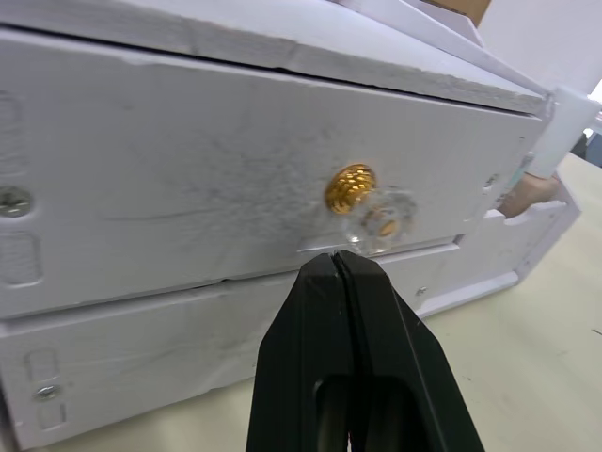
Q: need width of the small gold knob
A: 0.014 metres
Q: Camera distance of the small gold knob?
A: 0.091 metres
